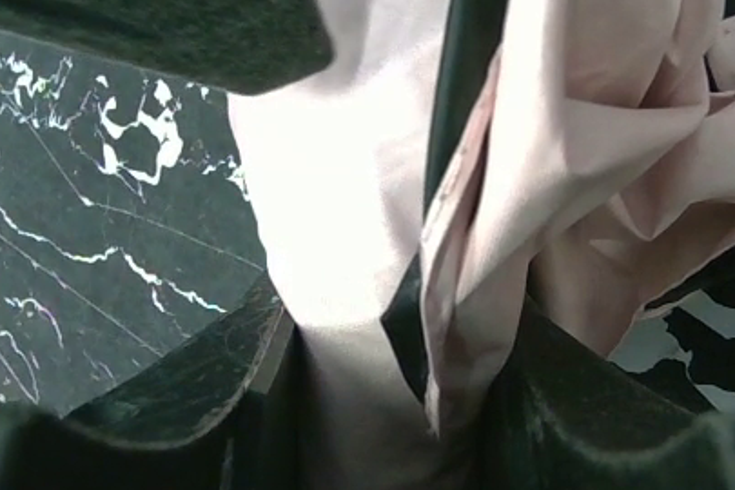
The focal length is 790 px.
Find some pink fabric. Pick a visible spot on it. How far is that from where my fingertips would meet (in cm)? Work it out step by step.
Where the fingertips would meet: at (396, 268), depth ≈ 14.9 cm
Pink fabric: at (623, 166), depth ≈ 9.6 cm
Forward = object depth − fingertip depth = 9.6 − 14.9 = -5.3 cm
Right of the fingertips ≈ 2.9 cm
Down from the fingertips ≈ -1.9 cm
Distance = √(forward² + right² + down²) = √((-5.3)² + 2.9² + (-1.9)²) = 6.3 cm
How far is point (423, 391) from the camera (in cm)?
9.5
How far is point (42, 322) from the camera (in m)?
0.27
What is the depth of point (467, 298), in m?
0.09
